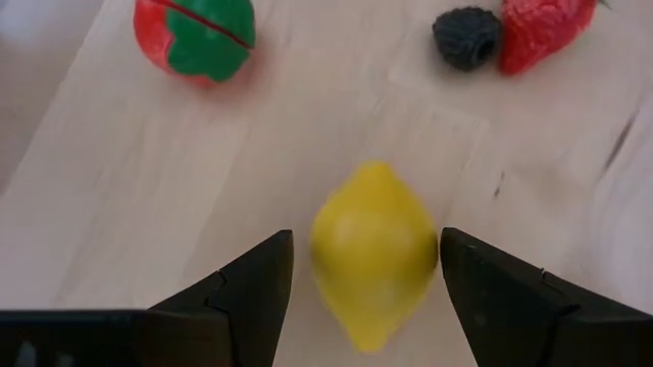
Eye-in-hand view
For my depth test, please say which of the yellow lemon and the red strawberry is the farther object.
Answer:
the red strawberry
What is the depth value of the dark blackberry? [mm] Spell it out.
Answer:
one hundred twenty-eight millimetres
Teleop here, how wide is the yellow lemon so I can set the jaws? [mm] Spell it out.
Answer:
forty-six millimetres
